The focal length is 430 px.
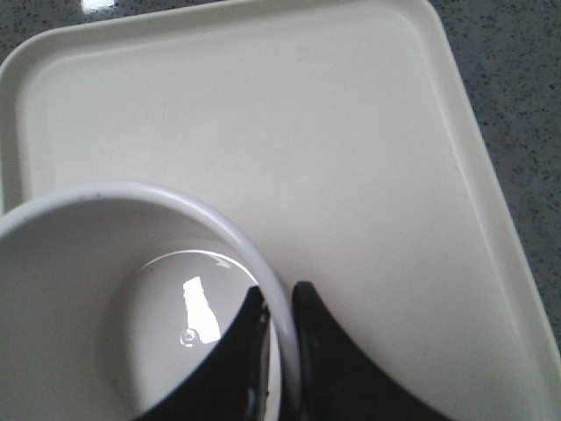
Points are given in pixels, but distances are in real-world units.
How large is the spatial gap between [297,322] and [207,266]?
10.8 cm

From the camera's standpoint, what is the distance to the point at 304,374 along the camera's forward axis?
0.089m

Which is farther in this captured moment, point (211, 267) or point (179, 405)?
point (211, 267)

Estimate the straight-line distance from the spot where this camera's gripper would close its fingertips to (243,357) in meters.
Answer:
0.039

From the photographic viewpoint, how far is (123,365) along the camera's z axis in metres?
0.181

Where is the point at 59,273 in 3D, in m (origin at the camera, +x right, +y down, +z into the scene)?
(-0.076, 0.025, 0.150)

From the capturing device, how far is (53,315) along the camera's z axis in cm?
15.3

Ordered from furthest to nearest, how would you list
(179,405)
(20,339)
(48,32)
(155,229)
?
(48,32) > (155,229) > (20,339) > (179,405)

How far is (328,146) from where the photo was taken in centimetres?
21.4

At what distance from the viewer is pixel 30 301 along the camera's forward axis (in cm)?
14.2

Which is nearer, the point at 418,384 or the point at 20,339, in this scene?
the point at 20,339

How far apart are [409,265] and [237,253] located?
0.102 meters

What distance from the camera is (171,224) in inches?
6.35

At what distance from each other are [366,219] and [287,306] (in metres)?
0.110

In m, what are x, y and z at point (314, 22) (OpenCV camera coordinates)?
(0.019, -0.094, 0.230)

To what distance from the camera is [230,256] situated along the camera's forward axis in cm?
19.7

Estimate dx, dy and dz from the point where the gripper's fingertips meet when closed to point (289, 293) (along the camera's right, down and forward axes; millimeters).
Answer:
(2, 10, 79)

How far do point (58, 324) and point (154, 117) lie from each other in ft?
0.346

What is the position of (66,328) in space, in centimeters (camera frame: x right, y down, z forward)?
(-7.8, 4.7, 16.0)

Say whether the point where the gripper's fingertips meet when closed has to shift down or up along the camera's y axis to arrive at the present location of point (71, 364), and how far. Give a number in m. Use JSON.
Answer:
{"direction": "down", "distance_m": 0.028}

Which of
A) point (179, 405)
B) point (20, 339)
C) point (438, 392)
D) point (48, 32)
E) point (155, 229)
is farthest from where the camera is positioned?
point (48, 32)

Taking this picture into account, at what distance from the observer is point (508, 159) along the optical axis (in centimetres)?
21.6

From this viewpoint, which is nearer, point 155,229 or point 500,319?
point 155,229

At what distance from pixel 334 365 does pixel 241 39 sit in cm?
19.1

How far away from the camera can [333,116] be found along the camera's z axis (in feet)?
0.714

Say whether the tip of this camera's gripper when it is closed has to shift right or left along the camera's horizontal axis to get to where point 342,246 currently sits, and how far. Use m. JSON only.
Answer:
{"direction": "right", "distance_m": 0.027}

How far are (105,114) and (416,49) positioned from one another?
162 millimetres
